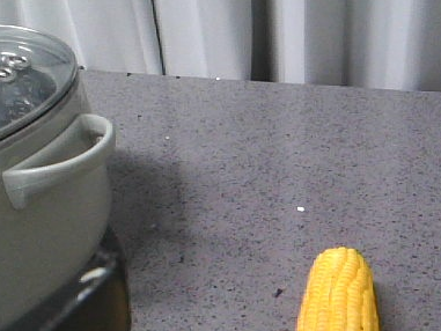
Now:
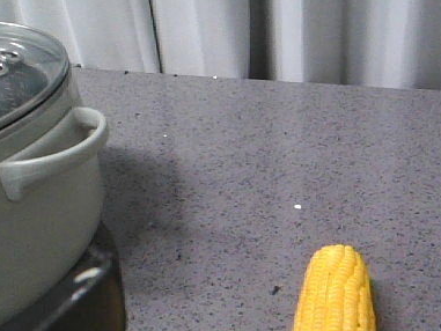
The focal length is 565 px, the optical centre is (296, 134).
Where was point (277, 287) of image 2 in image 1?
[280, 290]
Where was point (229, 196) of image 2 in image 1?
[232, 198]
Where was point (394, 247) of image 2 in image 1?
[397, 249]
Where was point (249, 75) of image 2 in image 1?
[251, 77]
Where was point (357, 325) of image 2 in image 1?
[360, 328]
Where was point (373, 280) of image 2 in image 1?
[376, 283]
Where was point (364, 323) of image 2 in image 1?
[367, 326]
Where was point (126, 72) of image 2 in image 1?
[129, 73]
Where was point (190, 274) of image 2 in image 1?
[193, 277]
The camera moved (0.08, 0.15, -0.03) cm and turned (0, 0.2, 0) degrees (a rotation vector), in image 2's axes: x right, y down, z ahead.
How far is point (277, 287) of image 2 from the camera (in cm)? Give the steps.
In image 1: (280, 290)
Lens distortion: small
Without the rotation = (280, 290) rotated by (0, -0.2, 0) degrees = (278, 290)
Shift in y = 290 - 287 = 3 px, too small to triangulate
Estimated depth ≈ 39.6 cm
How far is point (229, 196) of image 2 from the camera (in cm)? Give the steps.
In image 1: (232, 198)
Lens distortion: small
Without the rotation = (232, 198) rotated by (0, -0.2, 0) degrees = (230, 198)
Shift in y = 198 - 196 = 2 px, too small to triangulate
Estimated depth ≈ 49.2 cm
